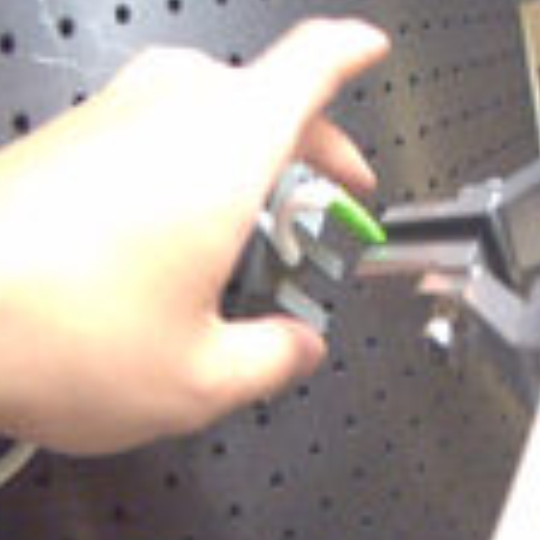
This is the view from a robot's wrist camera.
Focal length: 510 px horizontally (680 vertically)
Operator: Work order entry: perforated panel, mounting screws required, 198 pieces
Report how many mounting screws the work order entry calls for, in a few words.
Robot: 198 pieces
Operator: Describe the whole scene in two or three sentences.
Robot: A bare hand reaches in from the left over a dark surface covered in rows of small holes. Near its fingertips is a small grey and white object with a bright green part, and a metallic gripper extends in from the right. The image is somewhat blurry and the hand is brightly lit.
Operator: From where this photo was taken, how far away is the surface at (180, 320)? Use cm.
Robot: 11.4 centimeters.
Operator: Can you estimate how far the surface at (50, 431) is from the point @ (306, 306)? Use cm.
Robot: 12.6 centimeters.
Operator: The surface at (50, 431) and the point @ (306, 306): which of them is farther from the lens?
Robot: The point @ (306, 306).
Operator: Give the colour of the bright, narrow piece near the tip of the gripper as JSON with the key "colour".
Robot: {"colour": "green"}
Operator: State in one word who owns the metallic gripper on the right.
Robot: Unknown
